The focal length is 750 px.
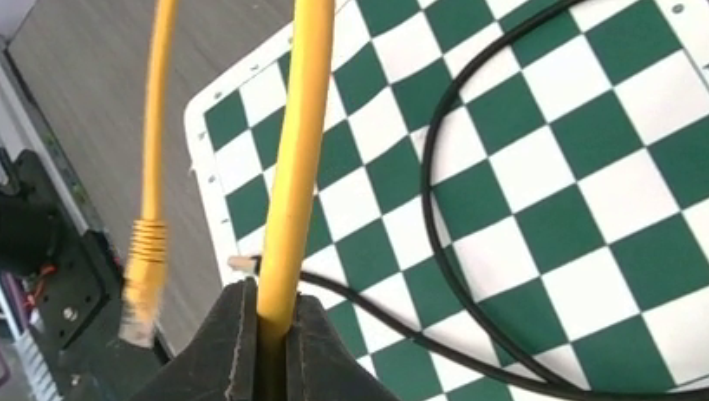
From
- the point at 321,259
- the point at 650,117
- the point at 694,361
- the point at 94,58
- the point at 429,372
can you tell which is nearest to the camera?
the point at 694,361

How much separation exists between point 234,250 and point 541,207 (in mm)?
217

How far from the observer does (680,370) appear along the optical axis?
1.161 ft

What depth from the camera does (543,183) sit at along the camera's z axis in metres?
0.410

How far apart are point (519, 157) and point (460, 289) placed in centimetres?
8.0

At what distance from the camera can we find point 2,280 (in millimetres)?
661

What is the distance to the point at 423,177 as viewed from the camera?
0.440m

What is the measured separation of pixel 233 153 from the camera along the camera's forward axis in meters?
0.541

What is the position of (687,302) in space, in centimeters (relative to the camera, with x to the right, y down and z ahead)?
(15.3, 4.8, 35.9)

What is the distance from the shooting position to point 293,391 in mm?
92

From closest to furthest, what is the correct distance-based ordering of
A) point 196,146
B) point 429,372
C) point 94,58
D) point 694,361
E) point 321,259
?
point 694,361
point 429,372
point 321,259
point 196,146
point 94,58

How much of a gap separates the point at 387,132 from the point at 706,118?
17.7 centimetres

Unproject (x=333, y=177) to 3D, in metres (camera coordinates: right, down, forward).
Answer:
(-0.015, -0.014, 0.486)

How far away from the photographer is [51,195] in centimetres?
64.5

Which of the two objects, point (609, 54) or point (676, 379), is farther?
point (609, 54)

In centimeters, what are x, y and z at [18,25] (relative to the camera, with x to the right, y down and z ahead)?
(-38.4, -20.0, 82.6)

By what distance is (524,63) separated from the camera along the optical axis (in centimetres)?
43.2

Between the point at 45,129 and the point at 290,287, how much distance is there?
25.23 inches

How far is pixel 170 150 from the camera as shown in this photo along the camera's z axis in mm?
581

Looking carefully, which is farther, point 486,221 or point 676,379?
point 486,221

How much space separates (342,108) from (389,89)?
0.117 ft

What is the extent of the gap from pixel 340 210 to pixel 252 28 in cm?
17.3

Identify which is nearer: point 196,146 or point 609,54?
point 609,54
